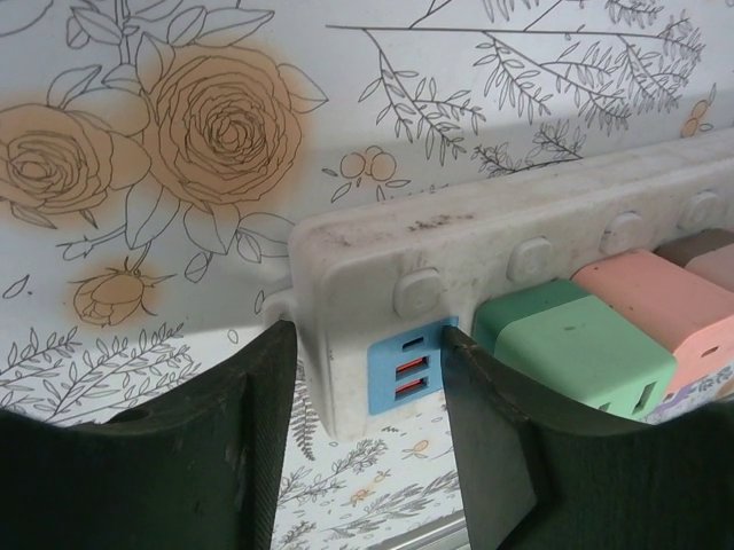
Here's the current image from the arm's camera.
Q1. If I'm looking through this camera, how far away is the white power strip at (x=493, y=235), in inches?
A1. Around 5.3 in.

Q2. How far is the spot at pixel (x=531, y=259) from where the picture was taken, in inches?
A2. Looks like 5.7 in.

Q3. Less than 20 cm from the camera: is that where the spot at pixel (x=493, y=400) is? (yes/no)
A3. yes

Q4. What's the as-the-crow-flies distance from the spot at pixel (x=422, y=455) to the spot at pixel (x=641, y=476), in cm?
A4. Looks like 21.5 cm.

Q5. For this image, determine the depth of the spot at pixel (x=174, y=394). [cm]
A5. Estimated at 8.7 cm.

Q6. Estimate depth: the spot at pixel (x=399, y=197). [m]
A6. Estimated at 0.150 m.

